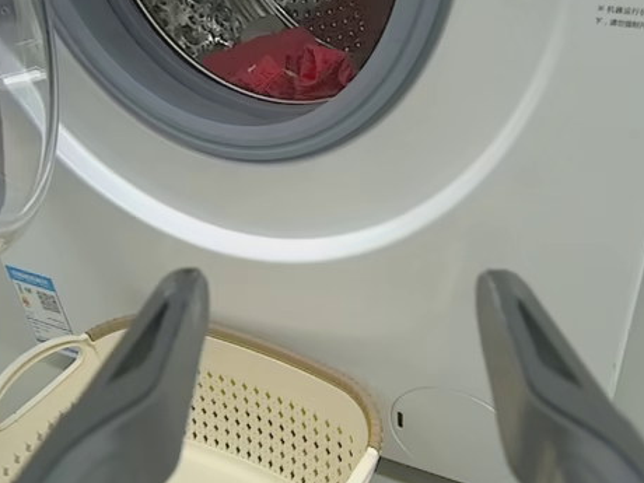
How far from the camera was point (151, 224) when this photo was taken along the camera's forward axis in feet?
1.74

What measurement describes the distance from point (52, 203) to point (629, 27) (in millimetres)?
447

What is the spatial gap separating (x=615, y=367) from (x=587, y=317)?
1.79 inches

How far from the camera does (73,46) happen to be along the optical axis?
0.50m

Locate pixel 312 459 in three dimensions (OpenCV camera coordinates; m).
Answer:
(-0.009, 0.177, 0.544)

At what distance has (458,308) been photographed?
461 mm

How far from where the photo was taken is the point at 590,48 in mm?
346

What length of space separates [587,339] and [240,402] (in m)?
0.28

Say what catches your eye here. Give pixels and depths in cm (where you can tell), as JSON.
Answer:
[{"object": "clothes", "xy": [280, 65]}, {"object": "blue label", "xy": [35, 298], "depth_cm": 65.6}]

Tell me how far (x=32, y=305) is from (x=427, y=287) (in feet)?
1.36

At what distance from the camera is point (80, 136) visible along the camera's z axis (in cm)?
53.9

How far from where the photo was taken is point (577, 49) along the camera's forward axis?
34.8 cm

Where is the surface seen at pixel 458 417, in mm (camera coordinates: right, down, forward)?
(102, 134, 513)

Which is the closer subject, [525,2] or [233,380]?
[525,2]

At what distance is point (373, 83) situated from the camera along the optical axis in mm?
416

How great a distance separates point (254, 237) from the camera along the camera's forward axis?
51.6 centimetres

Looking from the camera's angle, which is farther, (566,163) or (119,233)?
(119,233)
